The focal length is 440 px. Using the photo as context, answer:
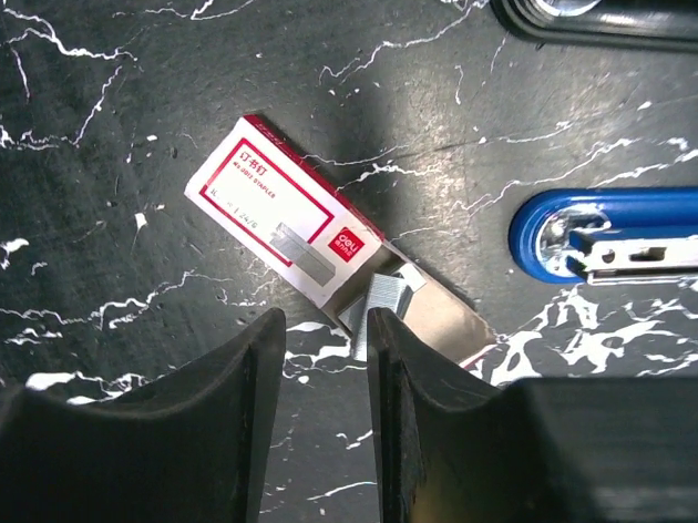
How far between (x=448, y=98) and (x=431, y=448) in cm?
13.5

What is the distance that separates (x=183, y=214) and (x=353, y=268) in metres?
0.074

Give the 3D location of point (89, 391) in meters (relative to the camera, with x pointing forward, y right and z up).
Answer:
(0.208, -0.125, -0.063)

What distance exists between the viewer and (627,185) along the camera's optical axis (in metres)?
0.168

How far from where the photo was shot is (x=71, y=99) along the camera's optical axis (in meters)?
0.167

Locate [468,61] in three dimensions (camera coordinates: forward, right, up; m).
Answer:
(0.157, 0.043, 0.072)

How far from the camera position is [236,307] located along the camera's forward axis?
190mm

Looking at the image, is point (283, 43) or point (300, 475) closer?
point (283, 43)

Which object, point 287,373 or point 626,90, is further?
point 287,373

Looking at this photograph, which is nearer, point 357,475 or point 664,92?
point 664,92

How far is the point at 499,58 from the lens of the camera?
156 mm

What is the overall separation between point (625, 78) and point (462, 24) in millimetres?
62

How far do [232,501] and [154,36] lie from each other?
0.518 feet

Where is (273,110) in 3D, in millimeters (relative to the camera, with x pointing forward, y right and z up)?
(165, -29, 57)

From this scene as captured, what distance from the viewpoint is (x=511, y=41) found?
0.154 m

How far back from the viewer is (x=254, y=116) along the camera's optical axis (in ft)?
0.533

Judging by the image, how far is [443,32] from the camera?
155 millimetres

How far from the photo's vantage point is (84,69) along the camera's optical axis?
0.536 ft

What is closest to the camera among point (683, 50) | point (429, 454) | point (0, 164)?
point (429, 454)

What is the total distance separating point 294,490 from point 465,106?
19.7 cm

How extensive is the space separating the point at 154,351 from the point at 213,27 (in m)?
0.139

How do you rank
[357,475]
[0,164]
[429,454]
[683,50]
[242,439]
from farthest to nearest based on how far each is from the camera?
[357,475] > [0,164] > [683,50] > [242,439] > [429,454]

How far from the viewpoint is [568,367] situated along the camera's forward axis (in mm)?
192
